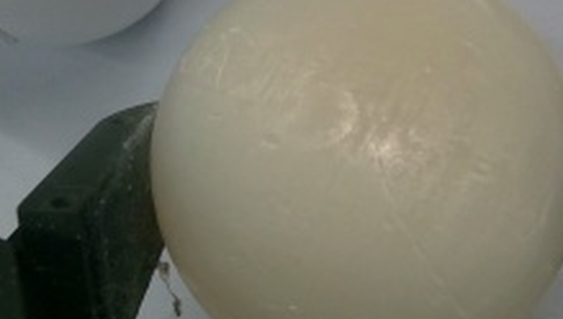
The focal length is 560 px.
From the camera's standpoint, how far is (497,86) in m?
0.074

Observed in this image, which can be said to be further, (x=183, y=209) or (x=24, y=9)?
(x=24, y=9)

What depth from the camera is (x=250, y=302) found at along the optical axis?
0.075 meters

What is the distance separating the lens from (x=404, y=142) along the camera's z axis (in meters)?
0.071

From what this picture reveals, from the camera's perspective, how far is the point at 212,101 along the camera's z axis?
0.078 metres

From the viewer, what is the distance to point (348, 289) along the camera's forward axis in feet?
0.231

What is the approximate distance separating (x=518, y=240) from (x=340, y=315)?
25 millimetres

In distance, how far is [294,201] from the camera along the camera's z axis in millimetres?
72

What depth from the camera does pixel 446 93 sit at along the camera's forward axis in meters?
0.073

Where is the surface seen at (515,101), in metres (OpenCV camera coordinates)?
(0.032, -0.008, 0.074)

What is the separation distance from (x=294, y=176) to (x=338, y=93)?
0.012 meters

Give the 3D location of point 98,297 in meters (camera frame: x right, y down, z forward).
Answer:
(-0.022, 0.016, 0.070)

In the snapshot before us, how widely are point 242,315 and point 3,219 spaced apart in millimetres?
116

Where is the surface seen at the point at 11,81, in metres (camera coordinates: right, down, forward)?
(-0.086, -0.025, 0.182)

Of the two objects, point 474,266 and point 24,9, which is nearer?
point 474,266

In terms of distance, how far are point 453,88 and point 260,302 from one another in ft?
0.124

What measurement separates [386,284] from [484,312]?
0.013 m

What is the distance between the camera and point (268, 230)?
0.073 meters

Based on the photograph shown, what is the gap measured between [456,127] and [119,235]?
47 mm

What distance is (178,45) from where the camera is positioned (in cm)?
17.5
